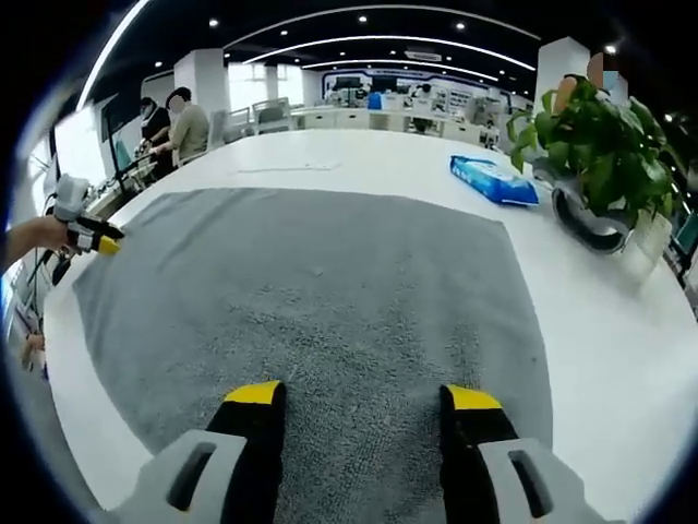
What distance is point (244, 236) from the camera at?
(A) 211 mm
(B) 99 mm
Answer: A
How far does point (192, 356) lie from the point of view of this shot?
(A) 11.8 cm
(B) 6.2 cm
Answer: A
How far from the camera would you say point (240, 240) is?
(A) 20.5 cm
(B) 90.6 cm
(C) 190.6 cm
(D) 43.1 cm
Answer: A
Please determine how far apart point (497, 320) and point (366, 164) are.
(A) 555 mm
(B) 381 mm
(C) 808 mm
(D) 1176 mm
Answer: B
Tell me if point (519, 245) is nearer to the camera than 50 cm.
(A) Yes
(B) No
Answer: A
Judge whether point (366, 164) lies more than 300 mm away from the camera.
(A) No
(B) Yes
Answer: B
